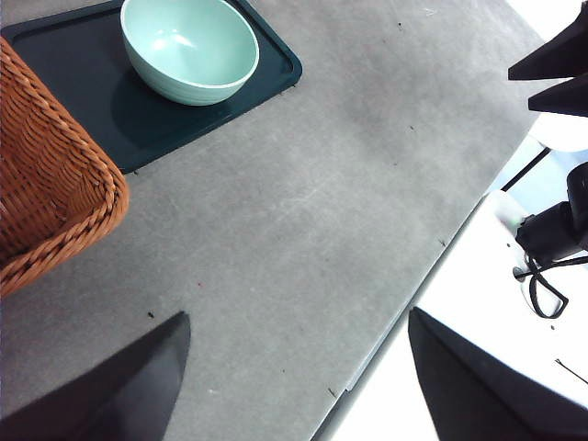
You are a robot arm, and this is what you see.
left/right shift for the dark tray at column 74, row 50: 0.206 m left
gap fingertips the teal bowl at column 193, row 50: 0.387 m
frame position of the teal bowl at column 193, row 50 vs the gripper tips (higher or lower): higher
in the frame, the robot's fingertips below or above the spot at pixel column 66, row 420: above
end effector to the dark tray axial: 0.305 m
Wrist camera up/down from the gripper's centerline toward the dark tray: up
